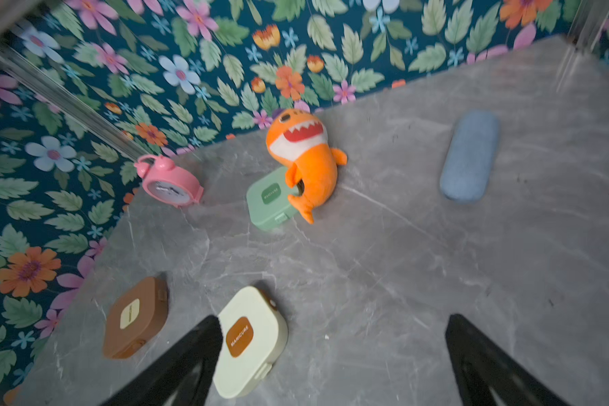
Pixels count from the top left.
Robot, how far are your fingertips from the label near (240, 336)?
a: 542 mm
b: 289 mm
b

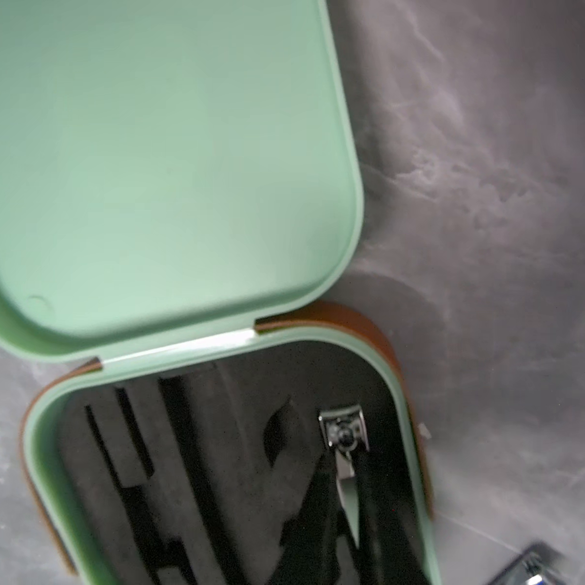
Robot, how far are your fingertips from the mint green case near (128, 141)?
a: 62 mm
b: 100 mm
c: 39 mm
b

